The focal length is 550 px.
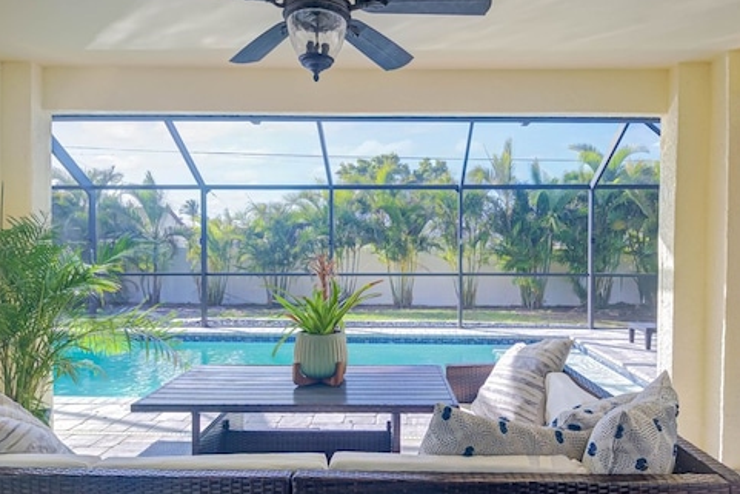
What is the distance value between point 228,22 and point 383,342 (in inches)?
206

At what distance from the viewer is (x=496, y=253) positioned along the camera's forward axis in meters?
9.41

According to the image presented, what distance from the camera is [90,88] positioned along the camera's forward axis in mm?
3789

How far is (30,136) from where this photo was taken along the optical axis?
374 cm

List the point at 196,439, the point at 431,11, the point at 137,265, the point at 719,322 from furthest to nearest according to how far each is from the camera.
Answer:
the point at 137,265 → the point at 719,322 → the point at 196,439 → the point at 431,11

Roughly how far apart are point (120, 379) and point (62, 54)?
3773mm

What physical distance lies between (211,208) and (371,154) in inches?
118

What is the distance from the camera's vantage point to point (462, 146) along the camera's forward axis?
8.01m

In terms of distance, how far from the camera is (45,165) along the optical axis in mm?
3878

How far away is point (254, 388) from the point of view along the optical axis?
283cm

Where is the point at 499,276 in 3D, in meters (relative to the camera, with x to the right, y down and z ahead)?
(2.06, 0.46, 8.74)

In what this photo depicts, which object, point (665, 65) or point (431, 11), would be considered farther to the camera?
point (665, 65)

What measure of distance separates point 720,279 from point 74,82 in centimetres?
435

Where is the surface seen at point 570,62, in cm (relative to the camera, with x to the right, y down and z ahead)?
(127, -117, 346)

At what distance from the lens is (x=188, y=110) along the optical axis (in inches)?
148

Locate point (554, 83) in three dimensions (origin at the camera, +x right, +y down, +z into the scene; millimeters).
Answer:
(1234, -1089, 3636)

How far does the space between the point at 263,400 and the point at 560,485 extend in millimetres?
1544

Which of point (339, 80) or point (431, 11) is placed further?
point (339, 80)

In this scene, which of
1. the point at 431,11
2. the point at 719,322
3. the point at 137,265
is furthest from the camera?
the point at 137,265

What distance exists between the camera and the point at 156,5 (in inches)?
104

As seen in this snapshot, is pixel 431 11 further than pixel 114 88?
No

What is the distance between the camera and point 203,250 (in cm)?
760

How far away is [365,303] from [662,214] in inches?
260
